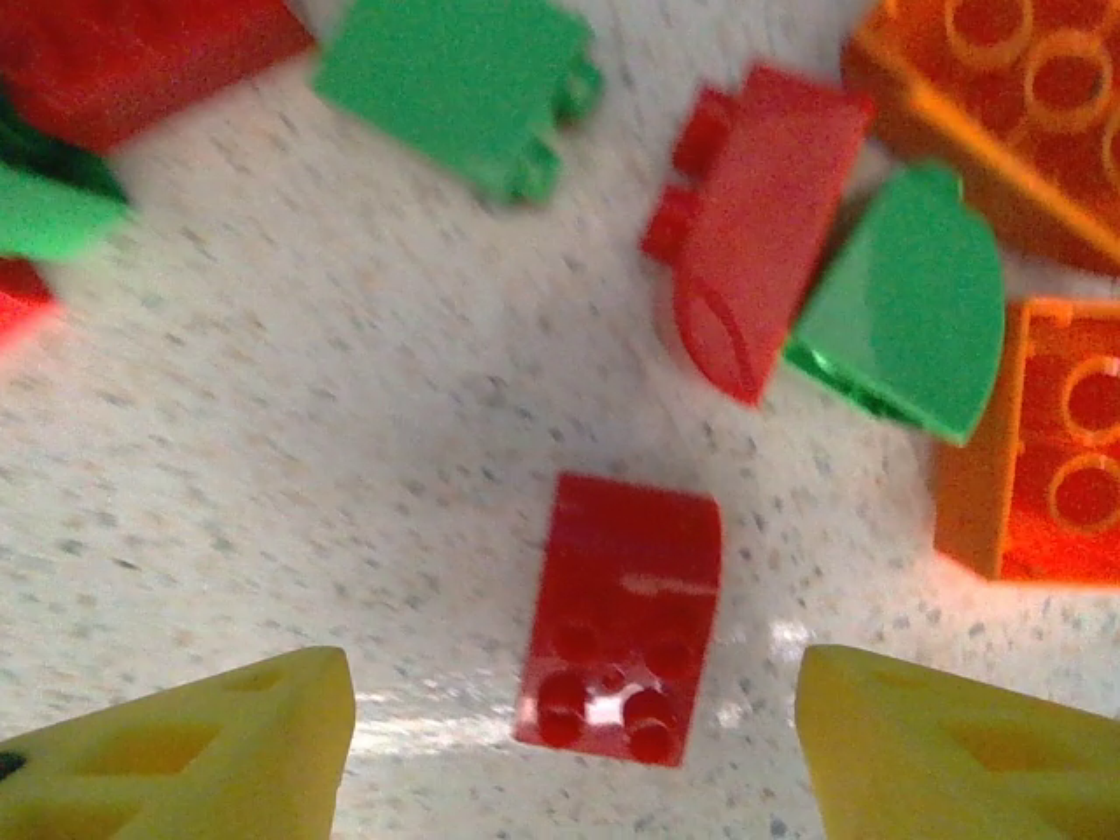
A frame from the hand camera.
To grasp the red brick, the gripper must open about 0.031m.
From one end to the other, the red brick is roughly 0.049m.
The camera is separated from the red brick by 0.120m.
